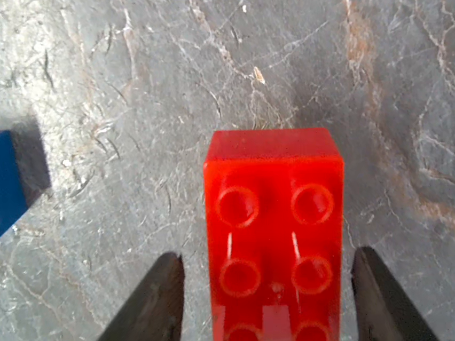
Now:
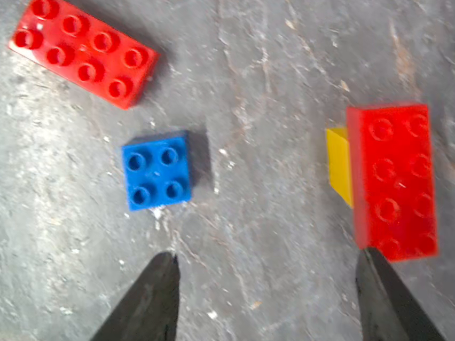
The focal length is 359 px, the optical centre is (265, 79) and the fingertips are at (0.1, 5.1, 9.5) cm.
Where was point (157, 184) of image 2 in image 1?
out of view
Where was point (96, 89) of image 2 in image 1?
out of view
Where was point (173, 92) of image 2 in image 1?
out of view
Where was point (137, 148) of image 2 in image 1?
out of view
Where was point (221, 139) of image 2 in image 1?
[64, 144]
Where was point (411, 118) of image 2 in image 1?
[300, 187]
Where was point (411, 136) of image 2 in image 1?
[293, 219]
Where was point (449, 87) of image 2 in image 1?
[429, 84]
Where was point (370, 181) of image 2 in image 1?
[215, 272]
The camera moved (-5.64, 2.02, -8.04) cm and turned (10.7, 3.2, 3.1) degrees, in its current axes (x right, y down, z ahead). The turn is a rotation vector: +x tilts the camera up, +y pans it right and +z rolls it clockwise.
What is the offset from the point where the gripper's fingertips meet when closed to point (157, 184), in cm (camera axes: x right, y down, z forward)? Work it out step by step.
In image 1: out of view, so can't triangulate
Estimated depth ≈ 18.3 cm
Right of the camera ≈ -5.5 cm
Down from the camera ≈ 5.0 cm
From the fingertips = (right, down, depth) - fingertips = (-5.5, 5.0, 18.3) - (0.1, 5.1, 9.5) = (-5.6, -0.1, 8.8) cm
Between the fingers? no
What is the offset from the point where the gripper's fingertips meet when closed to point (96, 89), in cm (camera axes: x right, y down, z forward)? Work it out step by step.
In image 1: out of view, so can't triangulate
Estimated depth ≈ 17.8 cm
Right of the camera = (x - centre x) × depth / focal length = (96 - 265) × 17.8 / 359 = -8.4 cm
Down from the camera = (y - centre y) × depth / focal length = (89 - 79) × 17.8 / 359 = 0.5 cm
From the fingertips = (right, down, depth) - fingertips = (-8.4, 0.5, 17.8) - (0.1, 5.1, 9.5) = (-8.5, -4.6, 8.3) cm
Between the fingers? no
